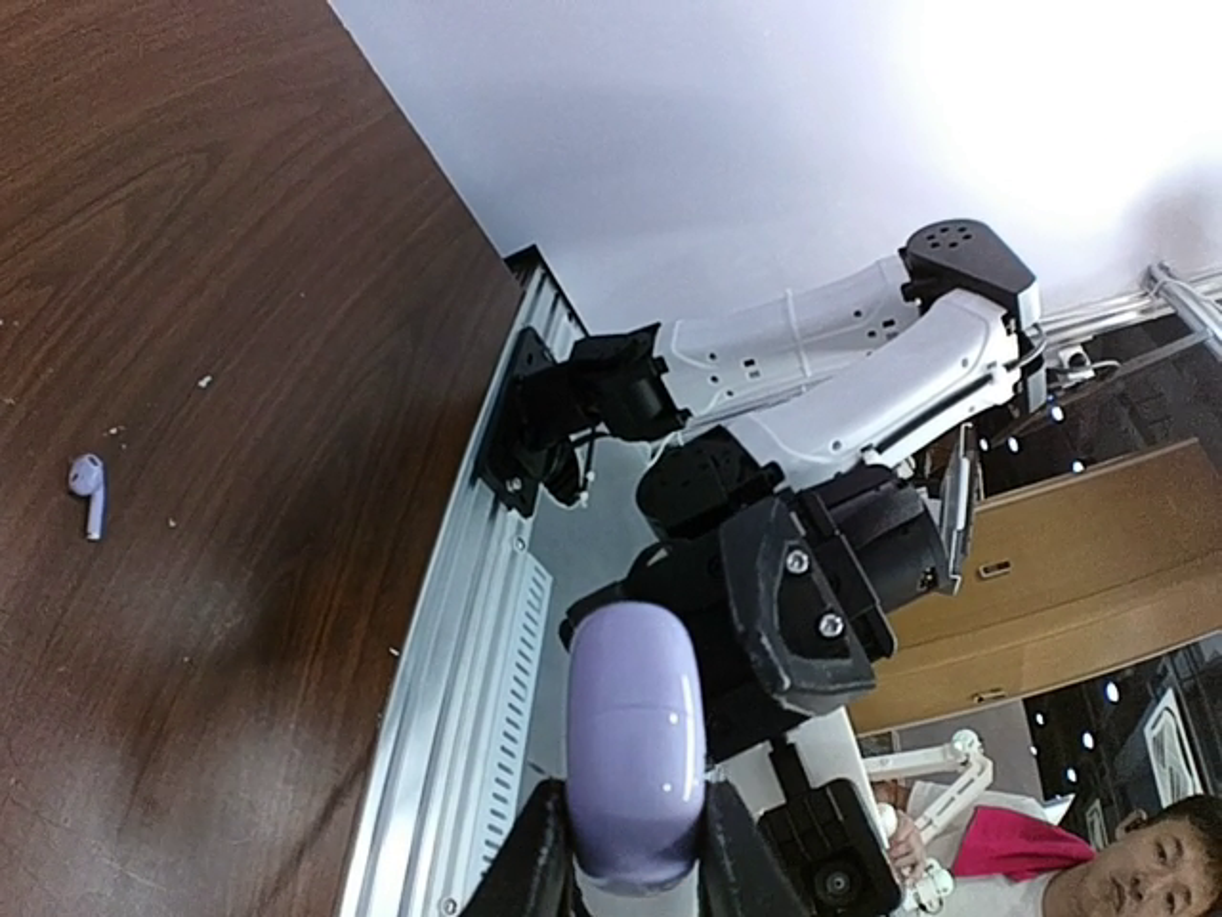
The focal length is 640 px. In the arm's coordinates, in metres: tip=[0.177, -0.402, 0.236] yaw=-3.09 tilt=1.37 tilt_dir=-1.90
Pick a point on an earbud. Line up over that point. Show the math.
Earbud: pixel (88, 493)
Where the gripper would land: (121, 792)
Error right in the picture: about -0.064 m
Error up in the picture: about 0.102 m
Picture right, in the arm's axes = (cos(yaw), sin(yaw)) = (cos(-3.09), sin(-3.09)) = (-0.999, -0.052)
Picture up, in the arm's axes = (-sin(yaw), cos(yaw)) = (0.052, -0.999)
Move = error right * picture right + error up * picture up = -0.064 * (-0.999, -0.052) + 0.102 * (0.052, -0.999) = (0.069, -0.099) m
Target = tip + move = (0.177, -0.402) + (0.069, -0.099) = (0.246, -0.501) m
Length of the move = sqrt(0.069^2 + (-0.099)^2) = 0.121 m
Already lined up (within 0.02 m)? 0.121 >= 0.02, so no
